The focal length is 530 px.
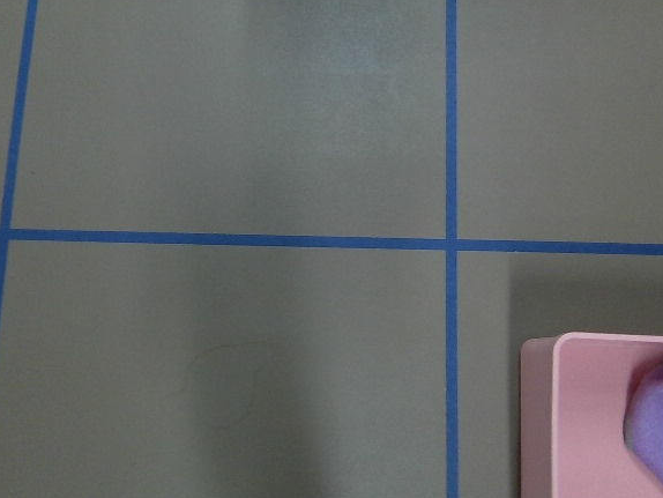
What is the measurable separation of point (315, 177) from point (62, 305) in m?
0.250

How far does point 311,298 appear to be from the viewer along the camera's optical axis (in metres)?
0.470

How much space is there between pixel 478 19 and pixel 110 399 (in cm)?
47.8

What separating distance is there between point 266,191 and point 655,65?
378 millimetres

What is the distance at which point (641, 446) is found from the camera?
427 mm

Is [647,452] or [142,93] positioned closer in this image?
[647,452]

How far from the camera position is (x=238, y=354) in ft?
1.531

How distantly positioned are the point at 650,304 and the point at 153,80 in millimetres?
491

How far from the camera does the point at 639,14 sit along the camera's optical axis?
19.35 inches

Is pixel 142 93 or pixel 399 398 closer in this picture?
pixel 399 398

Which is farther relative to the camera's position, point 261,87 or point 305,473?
point 261,87

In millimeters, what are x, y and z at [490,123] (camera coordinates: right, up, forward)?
(145, 115, 484)

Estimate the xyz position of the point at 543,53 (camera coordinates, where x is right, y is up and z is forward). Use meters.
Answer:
(0.197, 0.182, 0.490)

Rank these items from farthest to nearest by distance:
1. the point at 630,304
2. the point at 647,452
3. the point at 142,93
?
the point at 142,93 > the point at 630,304 > the point at 647,452

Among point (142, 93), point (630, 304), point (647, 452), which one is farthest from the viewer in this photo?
point (142, 93)

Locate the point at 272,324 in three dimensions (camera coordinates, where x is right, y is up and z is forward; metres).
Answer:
(-0.052, -0.066, 0.469)

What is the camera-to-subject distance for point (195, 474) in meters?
0.456

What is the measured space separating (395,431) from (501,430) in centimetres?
9.0

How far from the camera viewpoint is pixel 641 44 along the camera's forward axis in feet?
1.601

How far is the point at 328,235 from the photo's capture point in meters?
0.476

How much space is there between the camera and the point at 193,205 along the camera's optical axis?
1.587 feet

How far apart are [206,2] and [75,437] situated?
16.14 inches

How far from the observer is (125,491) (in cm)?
45.6
